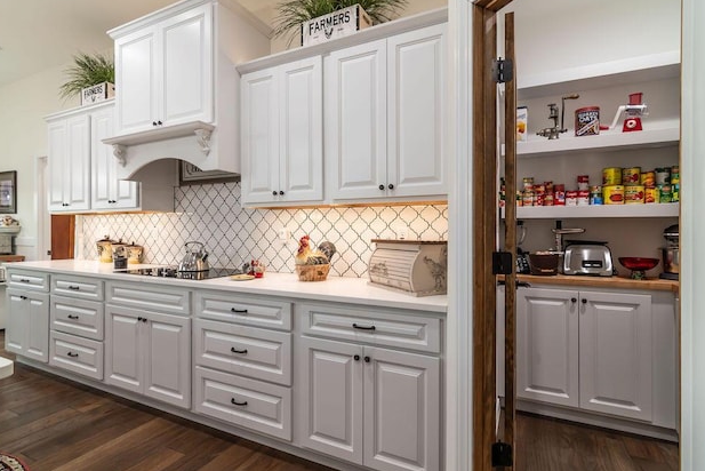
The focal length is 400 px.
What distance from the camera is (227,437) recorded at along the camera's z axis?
2.41 meters

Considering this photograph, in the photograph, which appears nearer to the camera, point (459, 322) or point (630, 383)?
point (459, 322)

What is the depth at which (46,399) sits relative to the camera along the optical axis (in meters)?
2.92

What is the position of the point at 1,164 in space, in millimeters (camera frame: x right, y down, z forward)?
(-4775, -972, 5400)

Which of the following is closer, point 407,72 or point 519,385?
point 407,72

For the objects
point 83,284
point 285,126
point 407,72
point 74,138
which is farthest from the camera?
point 74,138

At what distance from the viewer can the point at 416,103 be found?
2146mm

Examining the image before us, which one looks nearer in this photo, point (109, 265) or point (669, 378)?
point (669, 378)

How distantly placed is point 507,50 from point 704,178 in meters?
1.41

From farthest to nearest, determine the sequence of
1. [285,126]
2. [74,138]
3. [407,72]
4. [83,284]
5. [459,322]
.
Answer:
[74,138] > [83,284] > [285,126] > [407,72] > [459,322]

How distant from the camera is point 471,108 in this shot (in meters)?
1.54

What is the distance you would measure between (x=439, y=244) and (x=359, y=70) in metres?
1.11

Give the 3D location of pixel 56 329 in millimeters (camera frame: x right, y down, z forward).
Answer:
(-2428, 773, 3264)

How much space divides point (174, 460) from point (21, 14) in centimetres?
414

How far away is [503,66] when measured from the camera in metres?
1.70

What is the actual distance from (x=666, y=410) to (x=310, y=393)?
2.06 metres

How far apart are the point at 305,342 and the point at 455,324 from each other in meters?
0.87

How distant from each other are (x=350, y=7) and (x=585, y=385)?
108 inches

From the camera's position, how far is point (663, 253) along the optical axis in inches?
98.8

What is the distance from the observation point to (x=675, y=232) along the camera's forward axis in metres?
2.33

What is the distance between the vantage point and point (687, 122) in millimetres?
739

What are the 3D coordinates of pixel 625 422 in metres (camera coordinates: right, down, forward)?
(1.69, 1.15, 2.48)

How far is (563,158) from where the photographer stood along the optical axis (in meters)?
2.86
